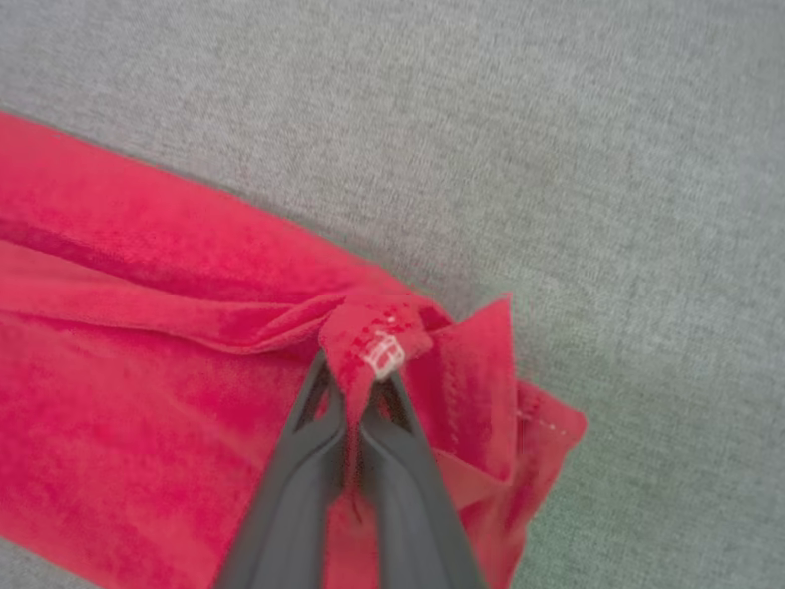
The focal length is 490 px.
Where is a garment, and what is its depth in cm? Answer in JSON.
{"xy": [25, 318], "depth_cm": 15.1}
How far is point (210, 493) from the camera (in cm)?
14.2
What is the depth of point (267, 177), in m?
0.166
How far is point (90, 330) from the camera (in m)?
0.149
